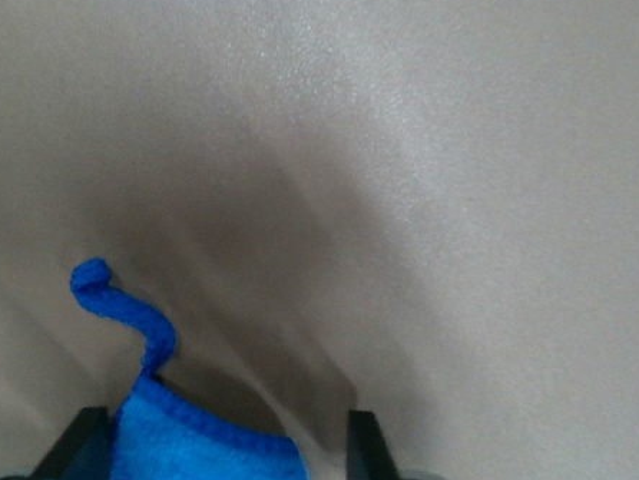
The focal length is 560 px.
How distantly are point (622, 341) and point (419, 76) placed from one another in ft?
0.30

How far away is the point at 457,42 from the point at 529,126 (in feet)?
0.09

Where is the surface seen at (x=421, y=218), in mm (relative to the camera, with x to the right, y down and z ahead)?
(26, -6, 148)

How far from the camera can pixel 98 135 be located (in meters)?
0.14

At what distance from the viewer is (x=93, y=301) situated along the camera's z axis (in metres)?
0.14

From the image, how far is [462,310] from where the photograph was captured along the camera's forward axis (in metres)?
0.15

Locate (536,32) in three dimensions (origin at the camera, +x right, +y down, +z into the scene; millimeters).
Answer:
(54, -52, 142)

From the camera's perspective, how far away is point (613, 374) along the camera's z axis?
0.528 ft

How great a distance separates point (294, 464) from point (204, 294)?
5.1 cm

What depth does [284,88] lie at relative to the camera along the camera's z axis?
0.454 ft

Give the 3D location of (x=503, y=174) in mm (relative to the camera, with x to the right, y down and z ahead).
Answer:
(47, -17, 148)

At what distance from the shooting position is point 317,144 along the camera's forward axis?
0.14 m

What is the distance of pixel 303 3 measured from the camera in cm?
13.5

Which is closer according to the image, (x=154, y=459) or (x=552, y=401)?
(x=154, y=459)

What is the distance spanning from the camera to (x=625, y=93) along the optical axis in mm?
147

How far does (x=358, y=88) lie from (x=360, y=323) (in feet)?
0.20

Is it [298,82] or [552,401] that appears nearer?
[298,82]

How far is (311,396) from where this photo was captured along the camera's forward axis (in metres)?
0.15

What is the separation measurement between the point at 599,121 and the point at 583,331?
0.185 feet

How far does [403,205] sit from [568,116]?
0.155 ft
